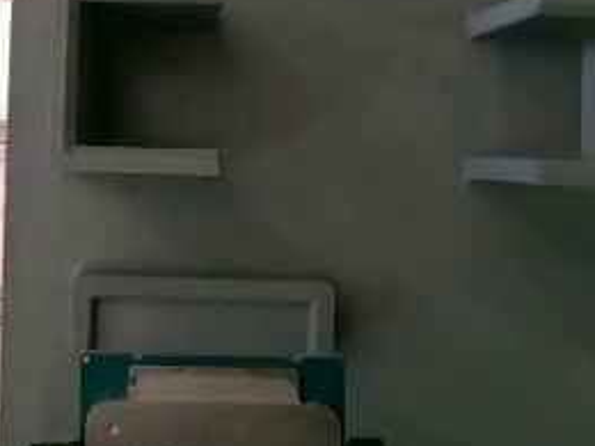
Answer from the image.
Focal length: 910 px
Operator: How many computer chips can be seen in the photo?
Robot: One
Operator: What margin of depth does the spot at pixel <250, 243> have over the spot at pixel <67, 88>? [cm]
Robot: 4.8
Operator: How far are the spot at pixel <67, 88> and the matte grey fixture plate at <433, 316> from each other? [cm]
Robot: 10.4
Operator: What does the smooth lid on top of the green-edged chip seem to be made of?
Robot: Metal
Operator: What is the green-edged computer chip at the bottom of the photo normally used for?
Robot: Processing data in a computer
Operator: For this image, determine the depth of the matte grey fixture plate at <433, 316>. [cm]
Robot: 22.4
